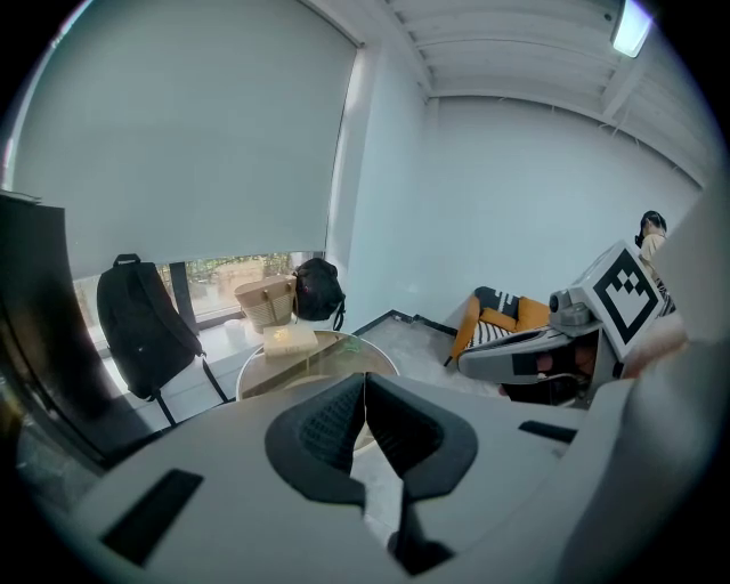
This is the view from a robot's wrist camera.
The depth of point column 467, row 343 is 46.6 inches.
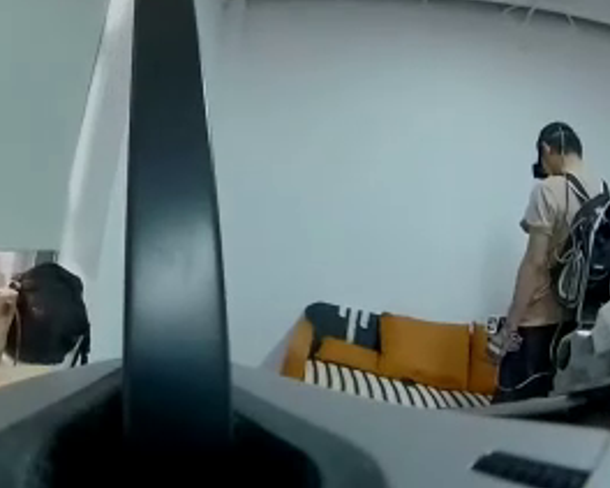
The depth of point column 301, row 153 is 92.6 inches.
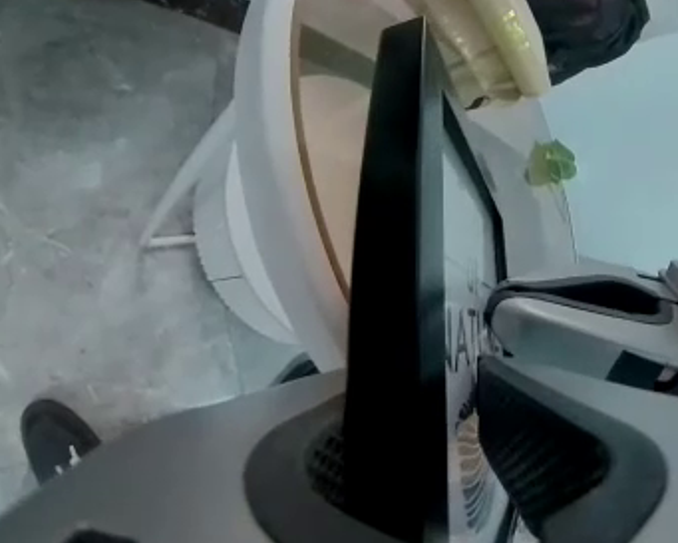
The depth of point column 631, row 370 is 3.3 inches.
